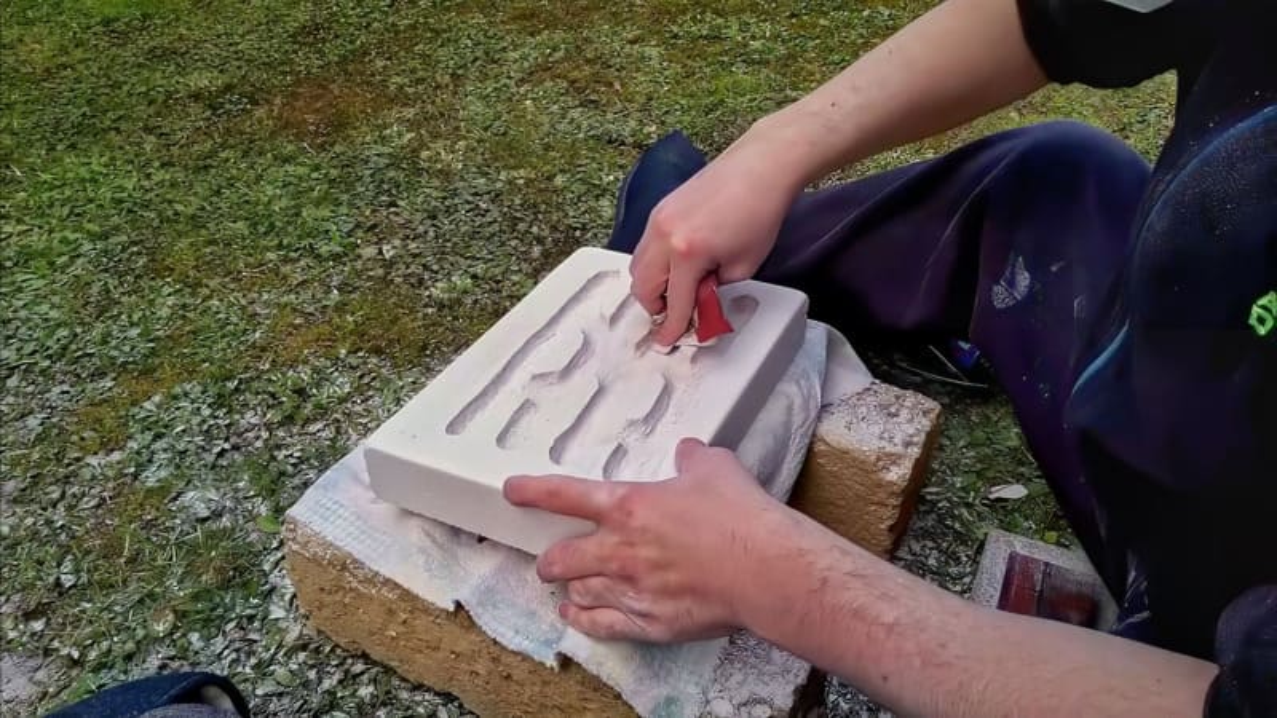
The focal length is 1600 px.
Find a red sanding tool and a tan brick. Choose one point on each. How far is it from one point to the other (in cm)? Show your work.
Red sanding tool: at (703, 318), depth ~ 102.3 cm
Tan brick: at (869, 465), depth ~ 109.0 cm
Gap across the image ~ 15.2 cm
Depth gap = 109.0 - 102.3 = 6.7 cm
Distance = sqrt(gap across the image**2 + depth gap**2) = sqrt(15.2**2 + 6.7**2) = 16.6 cm
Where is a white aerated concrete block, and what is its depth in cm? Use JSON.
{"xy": [577, 398], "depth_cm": 102.3}
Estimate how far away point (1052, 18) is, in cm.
100.7
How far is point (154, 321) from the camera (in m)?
1.399
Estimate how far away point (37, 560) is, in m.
1.178
